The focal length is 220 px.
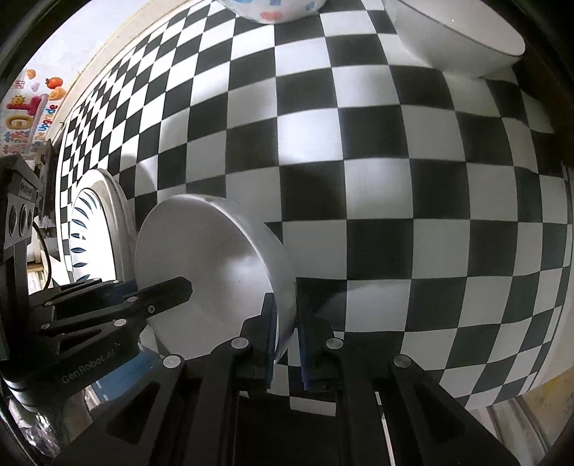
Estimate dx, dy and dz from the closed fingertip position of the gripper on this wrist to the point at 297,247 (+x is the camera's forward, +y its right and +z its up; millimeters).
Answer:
(22, 7, 34)

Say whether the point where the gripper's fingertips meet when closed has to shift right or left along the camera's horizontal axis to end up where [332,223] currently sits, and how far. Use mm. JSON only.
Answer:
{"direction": "right", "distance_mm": 29}

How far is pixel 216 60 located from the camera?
0.154 m

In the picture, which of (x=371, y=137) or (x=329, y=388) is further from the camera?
(x=371, y=137)

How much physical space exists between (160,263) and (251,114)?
0.431ft

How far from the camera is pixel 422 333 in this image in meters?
0.127

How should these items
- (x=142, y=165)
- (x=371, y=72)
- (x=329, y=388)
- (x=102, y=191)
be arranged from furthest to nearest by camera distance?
(x=142, y=165) > (x=102, y=191) > (x=371, y=72) > (x=329, y=388)

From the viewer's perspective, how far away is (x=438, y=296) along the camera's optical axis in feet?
0.399

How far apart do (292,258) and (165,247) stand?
0.089 m

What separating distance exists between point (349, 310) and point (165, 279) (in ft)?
0.443

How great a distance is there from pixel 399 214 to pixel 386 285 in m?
0.047

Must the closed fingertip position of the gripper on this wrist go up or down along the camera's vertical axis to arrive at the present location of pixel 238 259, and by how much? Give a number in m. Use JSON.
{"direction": "up", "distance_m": 0.025}

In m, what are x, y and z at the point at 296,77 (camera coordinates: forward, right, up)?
(0.134, 0.008, 0.127)

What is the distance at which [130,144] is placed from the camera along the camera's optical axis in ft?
0.671

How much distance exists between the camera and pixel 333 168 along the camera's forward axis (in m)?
0.136

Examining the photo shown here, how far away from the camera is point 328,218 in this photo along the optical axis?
142 mm

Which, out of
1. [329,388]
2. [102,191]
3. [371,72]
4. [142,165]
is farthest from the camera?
[142,165]

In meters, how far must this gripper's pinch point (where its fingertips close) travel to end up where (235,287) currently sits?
0.047

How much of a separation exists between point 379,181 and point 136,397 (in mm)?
160

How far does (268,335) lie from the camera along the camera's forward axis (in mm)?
85

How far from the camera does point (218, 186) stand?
16.6cm

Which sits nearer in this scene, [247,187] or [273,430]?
[247,187]

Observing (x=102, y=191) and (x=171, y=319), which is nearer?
(x=171, y=319)

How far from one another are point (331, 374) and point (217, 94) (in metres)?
0.214

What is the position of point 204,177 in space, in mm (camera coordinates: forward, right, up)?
(170, -67, 55)

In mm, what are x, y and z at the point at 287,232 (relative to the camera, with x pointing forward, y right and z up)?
(152, 1, 7)

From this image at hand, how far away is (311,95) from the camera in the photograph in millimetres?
133
